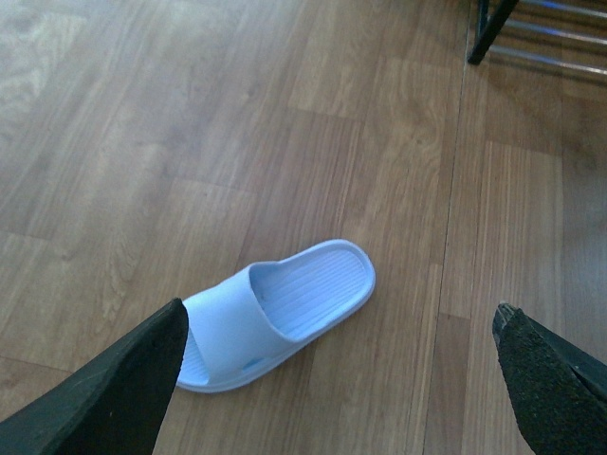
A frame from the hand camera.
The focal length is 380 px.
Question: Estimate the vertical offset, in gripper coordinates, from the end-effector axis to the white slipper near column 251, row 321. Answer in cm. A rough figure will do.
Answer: 18 down

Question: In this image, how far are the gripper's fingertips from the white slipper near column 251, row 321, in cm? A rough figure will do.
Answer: 26

